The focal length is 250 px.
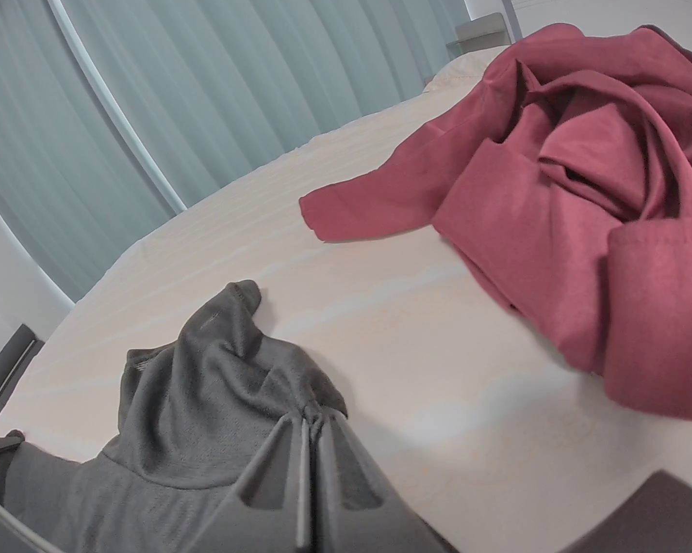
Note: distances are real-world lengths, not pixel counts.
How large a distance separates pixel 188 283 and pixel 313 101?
3.725 ft

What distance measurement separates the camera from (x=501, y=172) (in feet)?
0.345

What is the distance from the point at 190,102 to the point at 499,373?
1449mm

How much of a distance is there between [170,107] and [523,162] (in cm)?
146.2

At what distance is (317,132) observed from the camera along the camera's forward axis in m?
1.128

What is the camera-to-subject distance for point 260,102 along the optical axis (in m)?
0.998

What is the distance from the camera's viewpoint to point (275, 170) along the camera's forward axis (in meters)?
0.646

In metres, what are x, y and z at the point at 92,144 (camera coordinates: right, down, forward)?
(-1.389, -0.779, 0.874)

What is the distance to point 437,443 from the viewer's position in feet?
0.256

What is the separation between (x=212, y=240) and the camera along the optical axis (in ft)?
1.215

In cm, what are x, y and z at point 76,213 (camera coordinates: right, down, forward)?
(-175.1, -44.6, 105.6)

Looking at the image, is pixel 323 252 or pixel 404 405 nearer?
pixel 404 405

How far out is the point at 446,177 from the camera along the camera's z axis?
14.3 centimetres

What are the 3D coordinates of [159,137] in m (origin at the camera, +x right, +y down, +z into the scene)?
(-0.934, -0.736, 0.977)

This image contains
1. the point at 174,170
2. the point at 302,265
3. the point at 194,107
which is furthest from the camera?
the point at 174,170

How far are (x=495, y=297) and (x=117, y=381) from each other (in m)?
0.310

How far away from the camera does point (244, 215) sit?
40.4cm

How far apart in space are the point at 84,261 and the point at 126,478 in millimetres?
2197

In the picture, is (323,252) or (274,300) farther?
(323,252)

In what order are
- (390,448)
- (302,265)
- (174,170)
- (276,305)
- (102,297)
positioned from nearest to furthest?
(390,448)
(276,305)
(302,265)
(102,297)
(174,170)

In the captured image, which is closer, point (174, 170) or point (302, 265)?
point (302, 265)

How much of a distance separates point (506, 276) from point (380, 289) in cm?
7.0

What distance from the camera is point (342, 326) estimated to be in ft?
0.448
